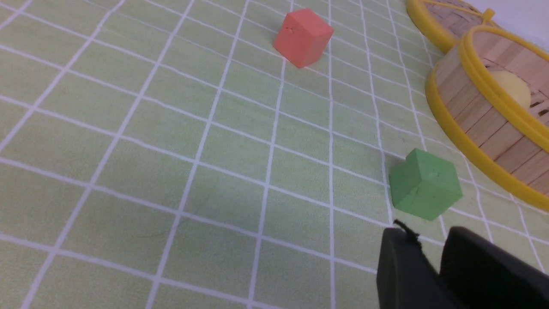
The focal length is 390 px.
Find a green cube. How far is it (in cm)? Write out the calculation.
Pixel: (426, 188)
Endpoints: (390, 172), (460, 198)
Span in pixels = sqrt((460 - 390)**2 + (198 - 172)**2) = 75 px
Actual span ~ 5.5 cm
Distance = focal length * actual span / span in pixels = 390 * 5.5 / 75 = 28.6 cm
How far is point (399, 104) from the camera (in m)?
0.400
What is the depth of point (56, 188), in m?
0.199
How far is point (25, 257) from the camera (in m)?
0.173
